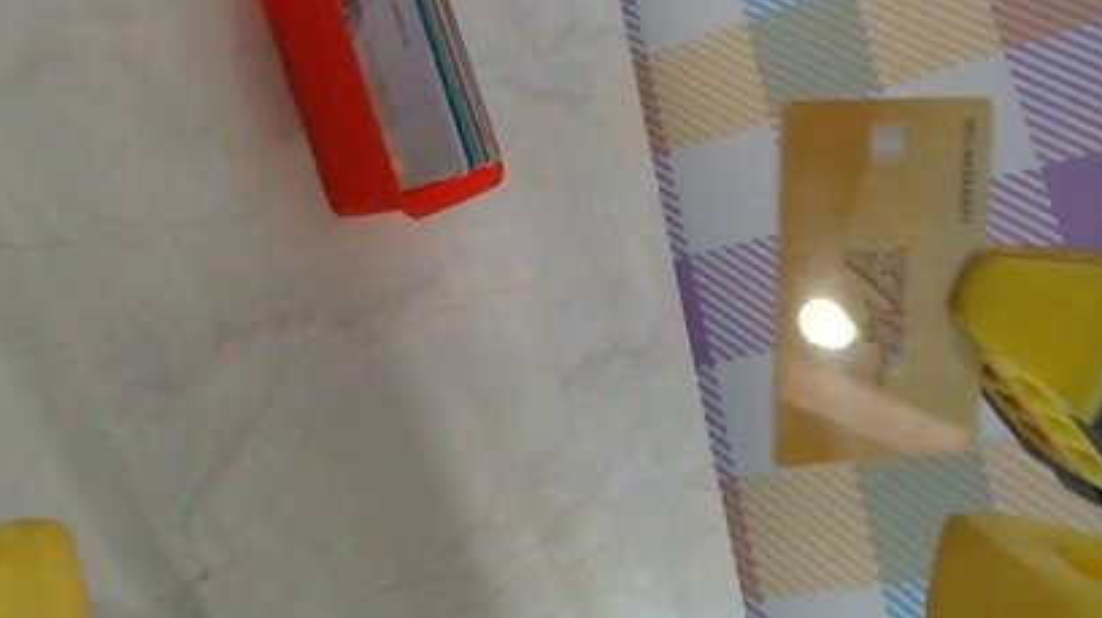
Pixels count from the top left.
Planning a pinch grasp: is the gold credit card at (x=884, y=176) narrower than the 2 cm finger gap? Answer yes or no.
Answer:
no
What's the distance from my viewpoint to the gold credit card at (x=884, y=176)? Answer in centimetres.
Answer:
about 24.2 cm
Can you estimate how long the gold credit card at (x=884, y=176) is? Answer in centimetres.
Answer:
about 8.3 cm
